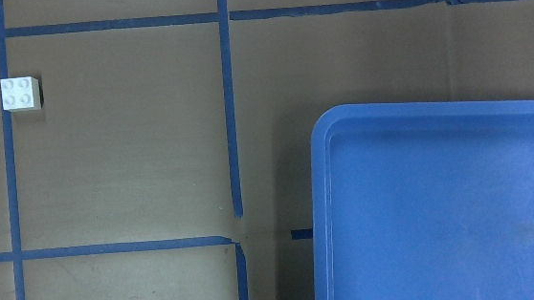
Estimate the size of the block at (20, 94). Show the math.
Physical span: about 3.8 cm
Endpoints: (2, 96), (39, 92)
Span in pixels = sqrt((39 - 2)^2 + (96 - 92)^2) = 37 px
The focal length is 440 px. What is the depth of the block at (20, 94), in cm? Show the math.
Depth = focal length * physical span / span in pixels = 440 * 3.8 / 37 = 45.2 cm
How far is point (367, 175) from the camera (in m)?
0.467
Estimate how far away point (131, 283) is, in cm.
47.7
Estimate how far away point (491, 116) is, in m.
0.460
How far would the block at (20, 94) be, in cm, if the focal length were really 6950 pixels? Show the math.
Depth = focal length * physical span / span in pixels = 6950 * 3.8 / 37 = 713.8 cm
